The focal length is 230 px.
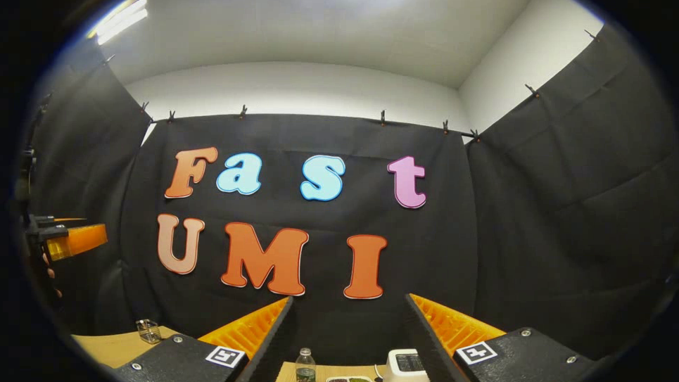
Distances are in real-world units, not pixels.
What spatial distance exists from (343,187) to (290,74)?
1660 mm

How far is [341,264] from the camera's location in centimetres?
79.4

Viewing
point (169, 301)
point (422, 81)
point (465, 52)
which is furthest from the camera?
point (422, 81)

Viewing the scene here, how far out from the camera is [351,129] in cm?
100.8

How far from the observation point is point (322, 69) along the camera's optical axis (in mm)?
1936

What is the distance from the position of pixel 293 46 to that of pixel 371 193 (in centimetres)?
194.7

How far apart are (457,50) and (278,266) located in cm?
233.0

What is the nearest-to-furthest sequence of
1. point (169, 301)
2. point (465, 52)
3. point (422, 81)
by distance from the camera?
1. point (169, 301)
2. point (465, 52)
3. point (422, 81)

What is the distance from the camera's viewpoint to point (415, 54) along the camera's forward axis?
169.6 cm

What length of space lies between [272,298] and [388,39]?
7.565 feet

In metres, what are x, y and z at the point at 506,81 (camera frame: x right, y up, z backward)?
(1.268, 0.975, -1.177)

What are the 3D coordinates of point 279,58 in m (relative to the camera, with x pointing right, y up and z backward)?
(-0.635, 1.584, -1.922)

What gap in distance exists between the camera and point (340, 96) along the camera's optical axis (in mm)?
1817

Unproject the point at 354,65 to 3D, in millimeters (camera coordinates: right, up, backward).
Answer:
(140, 1471, -1998)

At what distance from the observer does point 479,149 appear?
0.944 metres

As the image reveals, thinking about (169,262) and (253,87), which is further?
(253,87)

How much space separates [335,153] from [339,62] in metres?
1.678

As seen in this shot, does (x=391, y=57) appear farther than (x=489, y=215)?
Yes

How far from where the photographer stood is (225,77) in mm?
1753

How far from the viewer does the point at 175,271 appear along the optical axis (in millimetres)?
712

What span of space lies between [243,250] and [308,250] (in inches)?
10.14

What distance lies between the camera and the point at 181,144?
0.896 m

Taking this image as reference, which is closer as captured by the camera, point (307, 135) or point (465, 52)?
point (307, 135)
